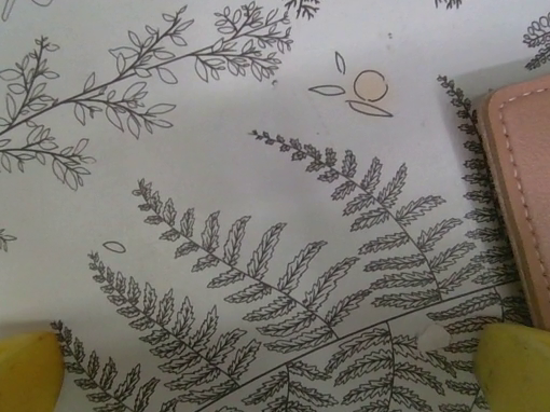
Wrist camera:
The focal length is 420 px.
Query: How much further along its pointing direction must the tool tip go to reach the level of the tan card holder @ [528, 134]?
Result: 0.015 meters
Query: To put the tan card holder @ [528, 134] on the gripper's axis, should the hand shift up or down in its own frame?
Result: up
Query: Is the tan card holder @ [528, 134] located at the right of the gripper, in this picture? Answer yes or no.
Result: yes
